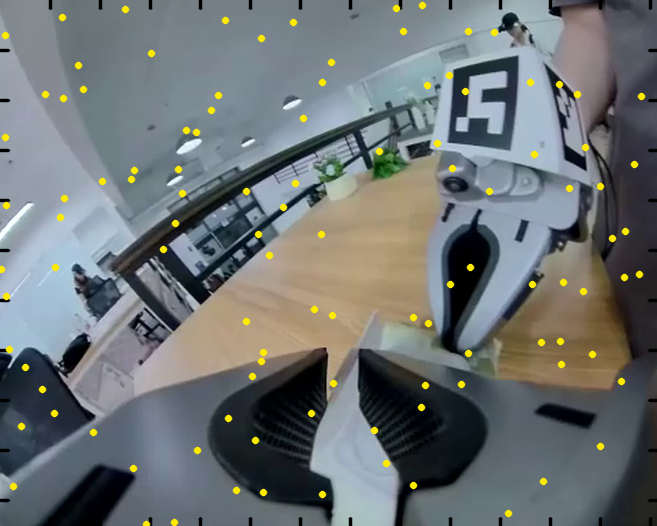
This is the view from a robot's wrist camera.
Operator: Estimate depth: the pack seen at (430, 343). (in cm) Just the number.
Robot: 14.2
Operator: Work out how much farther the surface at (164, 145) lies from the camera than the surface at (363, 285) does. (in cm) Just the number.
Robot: 338.3
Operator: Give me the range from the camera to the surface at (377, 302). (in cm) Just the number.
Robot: 28.6
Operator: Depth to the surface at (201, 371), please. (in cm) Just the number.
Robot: 32.5
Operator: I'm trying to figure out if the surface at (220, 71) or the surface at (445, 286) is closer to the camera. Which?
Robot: surface at (445, 286)
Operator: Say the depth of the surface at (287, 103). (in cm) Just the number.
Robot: 451.0
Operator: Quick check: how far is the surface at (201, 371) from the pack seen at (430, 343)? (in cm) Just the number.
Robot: 38.3
